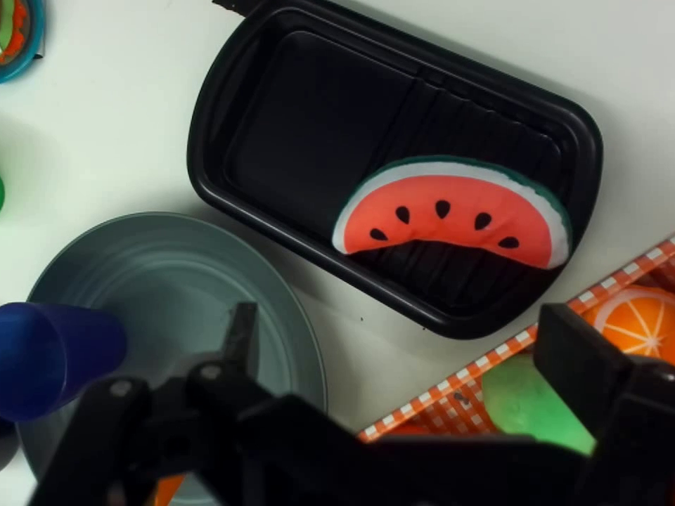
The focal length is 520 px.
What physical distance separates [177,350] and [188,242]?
3.33 inches

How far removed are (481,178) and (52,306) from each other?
0.288m

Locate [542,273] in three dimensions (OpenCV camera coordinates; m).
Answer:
(0.117, 0.012, 0.307)

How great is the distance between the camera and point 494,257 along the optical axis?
0.339 meters

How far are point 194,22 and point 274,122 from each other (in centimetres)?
10.5

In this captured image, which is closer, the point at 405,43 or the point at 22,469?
the point at 405,43

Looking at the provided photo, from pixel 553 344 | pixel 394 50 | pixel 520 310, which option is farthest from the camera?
pixel 394 50

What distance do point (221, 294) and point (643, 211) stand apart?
27.8cm

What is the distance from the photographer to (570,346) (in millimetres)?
143

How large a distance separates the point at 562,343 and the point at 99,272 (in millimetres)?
349

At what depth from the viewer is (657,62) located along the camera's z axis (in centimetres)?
32.1

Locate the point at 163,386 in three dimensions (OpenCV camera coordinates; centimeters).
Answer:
(-4.0, 3.1, 11.6)

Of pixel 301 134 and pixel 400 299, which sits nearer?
pixel 400 299

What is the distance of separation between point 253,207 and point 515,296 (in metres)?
0.176

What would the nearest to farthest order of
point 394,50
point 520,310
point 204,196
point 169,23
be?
point 520,310 → point 394,50 → point 204,196 → point 169,23

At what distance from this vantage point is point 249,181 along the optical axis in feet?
1.243

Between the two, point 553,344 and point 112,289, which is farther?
point 112,289

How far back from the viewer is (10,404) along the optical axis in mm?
331

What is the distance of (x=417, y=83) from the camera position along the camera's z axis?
350 millimetres

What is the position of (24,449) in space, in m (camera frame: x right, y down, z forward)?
(-0.239, 0.150, 0.376)

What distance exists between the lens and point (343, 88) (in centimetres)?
36.2

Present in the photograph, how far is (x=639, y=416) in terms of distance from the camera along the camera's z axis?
3.82 inches

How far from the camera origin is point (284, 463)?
8.4 cm
